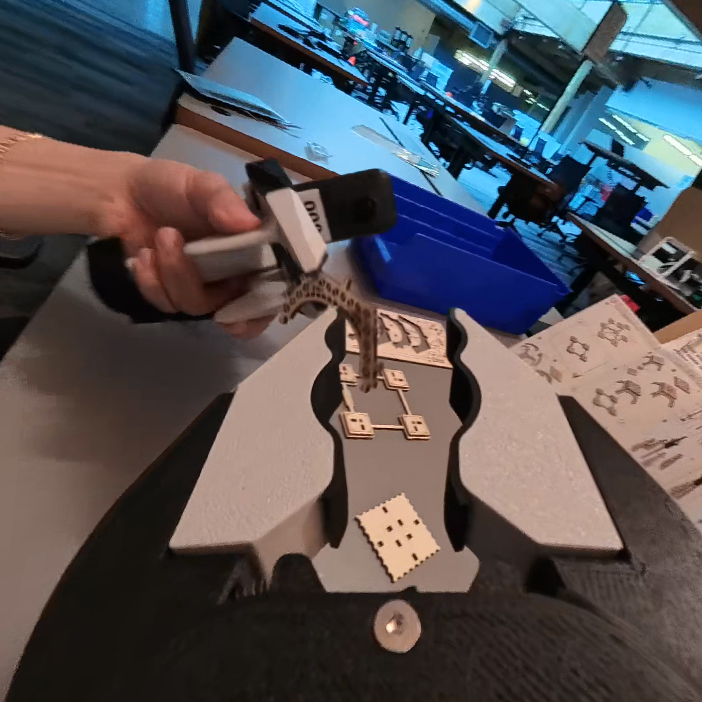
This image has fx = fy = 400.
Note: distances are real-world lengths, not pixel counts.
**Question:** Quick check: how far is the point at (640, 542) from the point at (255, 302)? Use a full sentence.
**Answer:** The distance from the point at (640, 542) to the point at (255, 302) is 18.9 cm.

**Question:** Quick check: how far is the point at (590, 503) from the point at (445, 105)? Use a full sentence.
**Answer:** The distance from the point at (590, 503) to the point at (445, 105) is 512.9 cm.

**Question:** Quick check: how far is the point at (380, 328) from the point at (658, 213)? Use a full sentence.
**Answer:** The distance from the point at (380, 328) to the point at (658, 213) is 577.8 cm.

